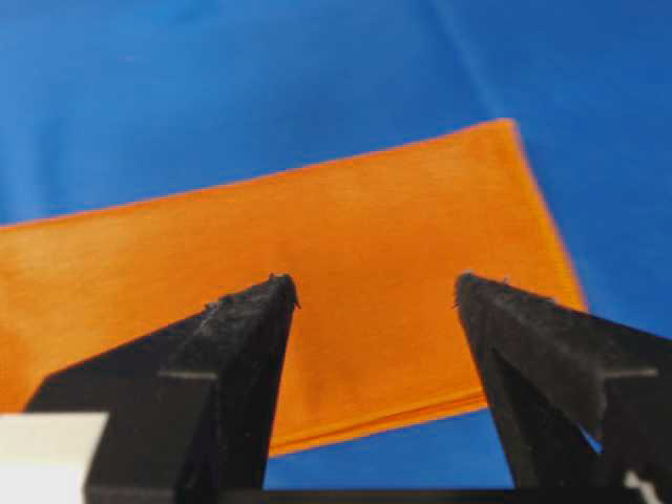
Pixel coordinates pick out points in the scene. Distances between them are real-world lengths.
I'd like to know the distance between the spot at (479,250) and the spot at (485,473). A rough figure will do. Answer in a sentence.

It's about 112 millimetres.

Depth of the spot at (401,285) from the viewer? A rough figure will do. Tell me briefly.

Approximately 348 millimetres.

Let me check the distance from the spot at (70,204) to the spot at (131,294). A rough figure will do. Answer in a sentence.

It's about 73 millimetres.

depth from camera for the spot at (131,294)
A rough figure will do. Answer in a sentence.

Its depth is about 342 millimetres.

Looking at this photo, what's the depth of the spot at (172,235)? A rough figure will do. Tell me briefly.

Looks like 357 millimetres.

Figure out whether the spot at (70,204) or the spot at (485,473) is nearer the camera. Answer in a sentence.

Pretty sure it's the spot at (485,473).

